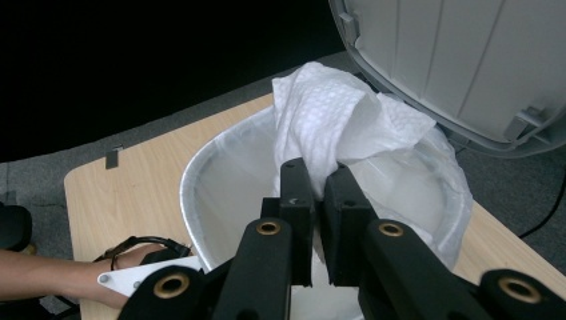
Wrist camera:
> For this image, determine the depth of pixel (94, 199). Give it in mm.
501 millimeters
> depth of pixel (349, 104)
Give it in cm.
11.1 centimeters
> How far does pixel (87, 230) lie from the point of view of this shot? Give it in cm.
46.5 centimeters
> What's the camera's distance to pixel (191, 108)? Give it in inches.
59.8 inches
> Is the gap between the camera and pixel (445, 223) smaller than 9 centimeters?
No
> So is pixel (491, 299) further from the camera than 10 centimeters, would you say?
No
